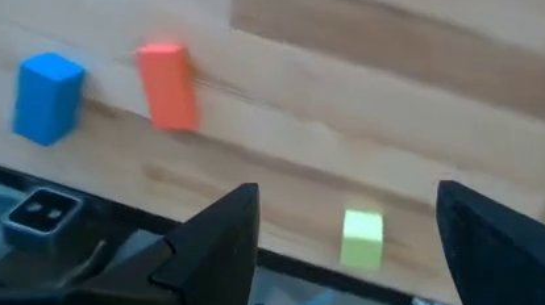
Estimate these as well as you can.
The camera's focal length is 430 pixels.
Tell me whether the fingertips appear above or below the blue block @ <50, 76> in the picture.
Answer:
below
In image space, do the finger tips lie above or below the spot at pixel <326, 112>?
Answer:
below
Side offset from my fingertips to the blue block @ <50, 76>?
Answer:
left by 0.193 meters
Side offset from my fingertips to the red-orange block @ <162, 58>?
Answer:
left by 0.113 meters
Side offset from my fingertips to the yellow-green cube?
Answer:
right by 0.027 meters
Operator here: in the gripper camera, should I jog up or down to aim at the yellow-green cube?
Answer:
down
